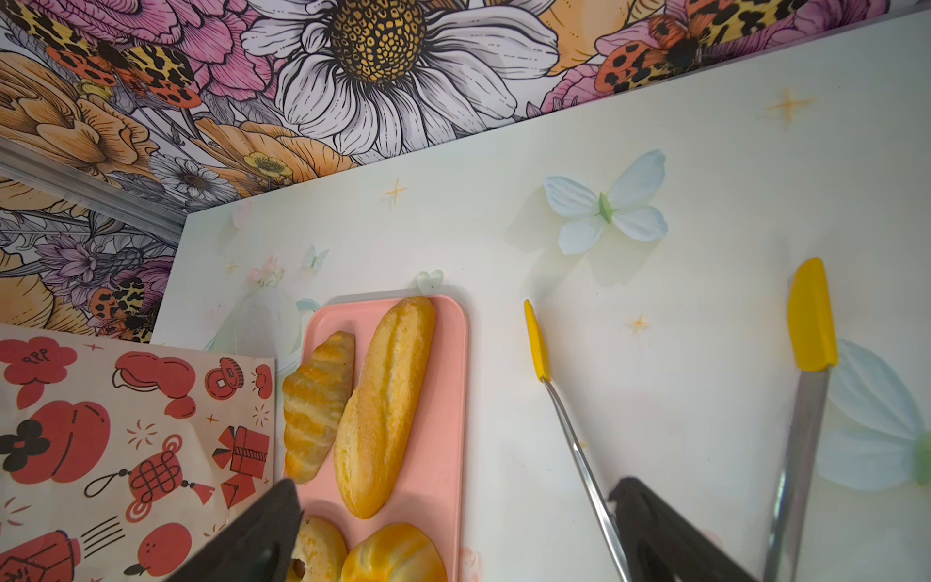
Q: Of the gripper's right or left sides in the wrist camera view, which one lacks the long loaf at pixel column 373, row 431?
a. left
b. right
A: b.
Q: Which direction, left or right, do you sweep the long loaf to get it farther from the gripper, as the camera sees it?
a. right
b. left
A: b.
